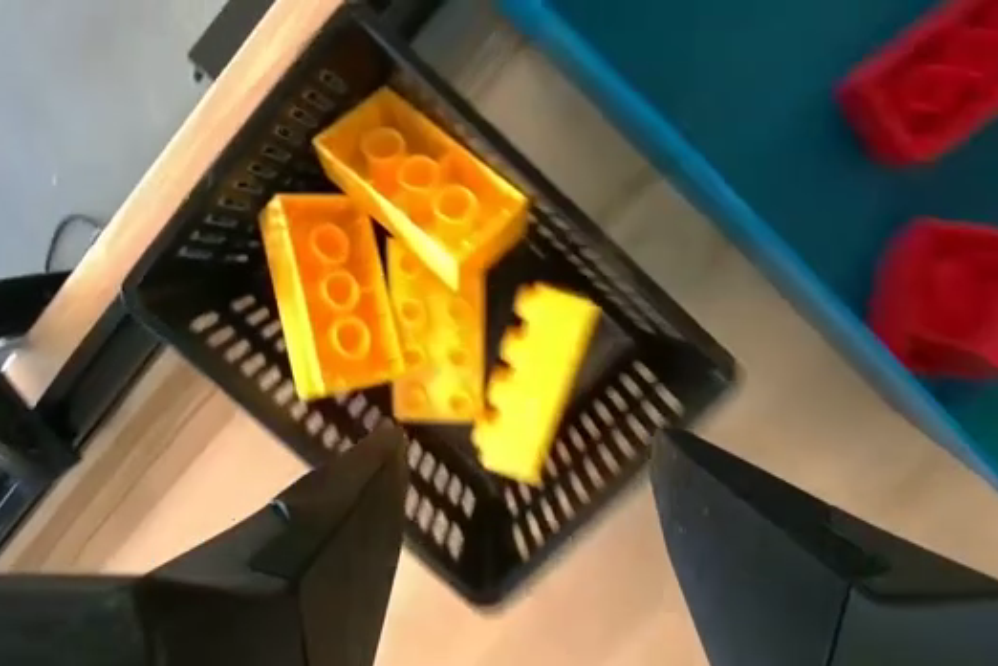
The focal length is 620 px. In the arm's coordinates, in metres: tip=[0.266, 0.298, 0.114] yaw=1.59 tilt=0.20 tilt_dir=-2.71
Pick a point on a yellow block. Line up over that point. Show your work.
Yellow block: pixel (545, 343)
Going straight down, the gripper lands at: (540, 359)
Offset right in the picture ≈ 0.002 m
Offset up in the picture ≈ 0.005 m
Picture right, in the arm's axes = (cos(yaw), sin(yaw)) = (cos(1.59), sin(1.59)) = (-0.019, 1.000)
Picture up, in the arm's axes = (-sin(yaw), cos(yaw)) = (-1.000, -0.019)
Move = offset right * picture right + offset up * picture up = 0.002 * (-0.019, 1.000) + 0.005 * (-1.000, -0.019) = (-0.005, 0.002) m
Target = tip + move = (0.266, 0.298) + (-0.005, 0.002) = (0.261, 0.300) m
Length of the move = sqrt((-0.005)^2 + 0.002^2) = 0.005 m
Lined up before moving (within 0.02 m)? 0.005 < 0.02, so yes
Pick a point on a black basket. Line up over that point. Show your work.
Black basket: pixel (490, 525)
Going straight down, the gripper lands at: (540, 359)
Offset right in the picture ≈ -0.017 m
Offset up in the picture ≈ -0.064 m
Picture right, in the arm's axes = (cos(yaw), sin(yaw)) = (cos(1.59), sin(1.59)) = (-0.019, 1.000)
Picture up, in the arm's axes = (-sin(yaw), cos(yaw)) = (-1.000, -0.019)
Move = offset right * picture right + offset up * picture up = -0.017 * (-0.019, 1.000) + (-0.064) * (-1.000, -0.019) = (0.064, -0.016) m
Target = tip + move = (0.266, 0.298) + (0.064, -0.016) = (0.330, 0.282) m
Length of the move = sqrt(0.064^2 + (-0.016)^2) = 0.066 m
Lined up before moving (within 0.02 m)? 0.066 >= 0.02, so no
